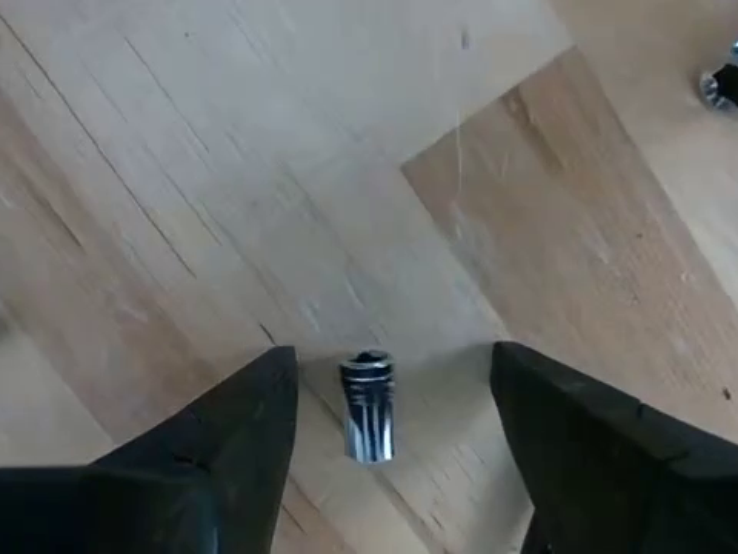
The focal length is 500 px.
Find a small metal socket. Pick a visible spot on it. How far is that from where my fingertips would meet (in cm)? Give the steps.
Where the fingertips would meet: pixel (400, 364), depth ~ 10.9 cm
Small metal socket: pixel (366, 370), depth ~ 10.3 cm
Forward = object depth - fingertip depth = 10.3 - 10.9 = -0.6 cm
Right of the fingertips ~ -0.8 cm
Down from the fingertips ~ 0.0 cm
Straight-line distance = sqrt(forward**2 + right**2 + down**2) = sqrt((-0.6)**2 + (-0.8)**2 + 0.0**2) = 1.0 cm
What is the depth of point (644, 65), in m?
0.10
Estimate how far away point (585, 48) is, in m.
0.10
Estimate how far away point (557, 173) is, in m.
0.10
